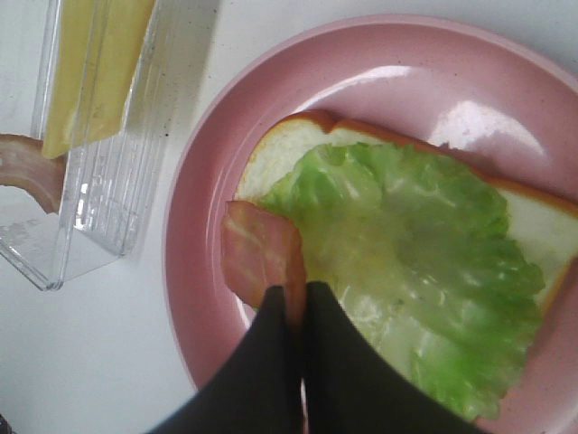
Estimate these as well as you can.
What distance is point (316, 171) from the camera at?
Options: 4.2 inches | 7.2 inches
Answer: 7.2 inches
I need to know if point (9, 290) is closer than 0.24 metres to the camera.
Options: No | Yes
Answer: No
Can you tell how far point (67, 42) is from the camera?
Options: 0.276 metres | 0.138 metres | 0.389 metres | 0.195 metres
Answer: 0.195 metres
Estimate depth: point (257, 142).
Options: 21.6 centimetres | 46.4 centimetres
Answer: 21.6 centimetres
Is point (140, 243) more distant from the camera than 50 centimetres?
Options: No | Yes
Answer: No
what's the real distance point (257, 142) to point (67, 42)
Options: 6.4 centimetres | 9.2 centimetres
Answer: 9.2 centimetres
